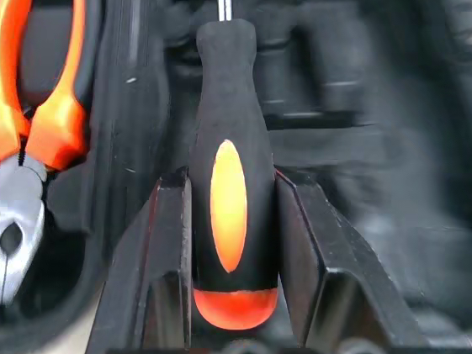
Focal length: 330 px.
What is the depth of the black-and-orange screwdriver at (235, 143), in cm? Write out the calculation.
Real size ≈ 2.0 cm
Endpoints: (193, 145), (270, 142)
Size in pixels = √((270 − 193)² + (145 − 142)²) = 77 px
Distance = focal length × real size ÷ size in pixels = 330 × 2.0 ÷ 77 = 8.6 cm
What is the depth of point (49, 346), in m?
0.110
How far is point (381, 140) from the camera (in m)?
0.131
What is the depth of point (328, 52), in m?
0.139
